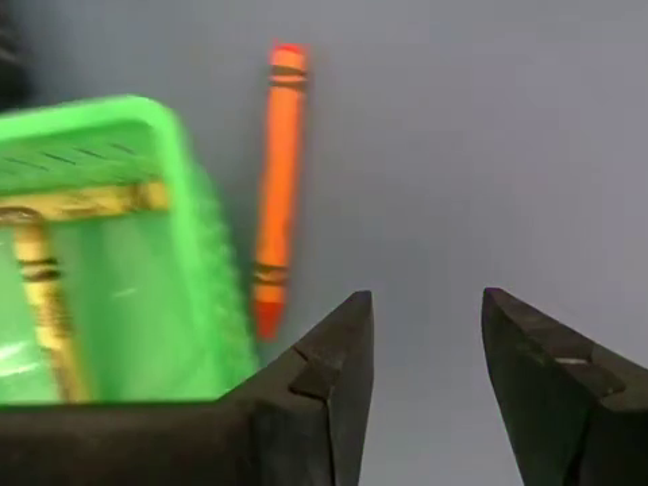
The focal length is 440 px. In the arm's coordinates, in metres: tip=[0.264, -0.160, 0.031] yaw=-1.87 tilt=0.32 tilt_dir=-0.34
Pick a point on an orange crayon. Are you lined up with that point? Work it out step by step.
Orange crayon: at (276, 191)
Going straight down, the gripper lands at: (413, 292)
Gap right in the image ≈ -0.045 m
Gap up in the image ≈ 0.033 m
Image right, in the arm's axes = (cos(yaw), sin(yaw)) = (cos(-1.87), sin(-1.87)) = (-0.295, -0.956)
Image up, in the arm's axes = (-sin(yaw), cos(yaw)) = (0.956, -0.295)
Move = gap right · image right + gap up · image up = -0.045 · (-0.295, -0.956) + 0.033 · (0.956, -0.295) = (0.045, 0.033) m
New position = tip + move = (0.264, -0.160) + (0.045, 0.033) = (0.309, -0.127) m
Length of the move = √(0.045² + 0.033²) = 0.056 m
Lined up (within 0.02 m)? 0.056 ≥ 0.02, so no
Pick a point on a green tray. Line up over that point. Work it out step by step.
Green tray: at (91, 257)
Going straight down, the gripper lands at: (413, 292)
Gap right in the image ≈ -0.105 m
Gap up in the image ≈ 0.012 m
Image right, in the arm's axes = (cos(yaw), sin(yaw)) = (cos(-1.87), sin(-1.87)) = (-0.295, -0.956)
Image up, in the arm's axes = (-sin(yaw), cos(yaw)) = (0.956, -0.295)
Move = gap right · image right + gap up · image up = -0.105 · (-0.295, -0.956) + 0.012 · (0.956, -0.295) = (0.042, 0.097) m
New position = tip + move = (0.264, -0.160) + (0.042, 0.097) = (0.306, -0.063) m
Length of the move = √(0.042² + 0.097²) = 0.106 m
Already lined up (within 0.02 m)? 0.106 ≥ 0.02, so no
